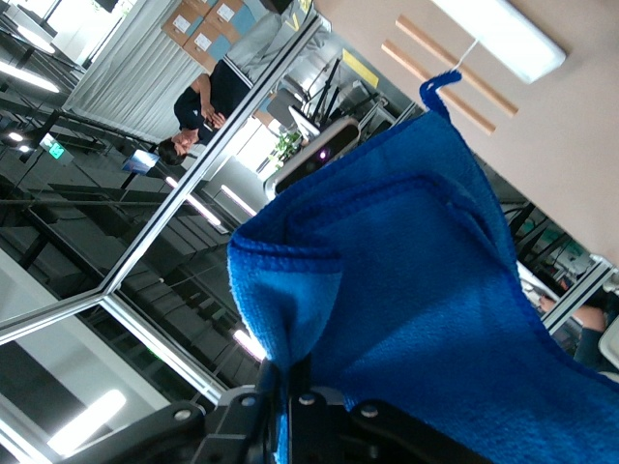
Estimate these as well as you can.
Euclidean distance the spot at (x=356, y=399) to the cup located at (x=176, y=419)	Not in frame
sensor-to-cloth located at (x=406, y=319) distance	15.3 cm
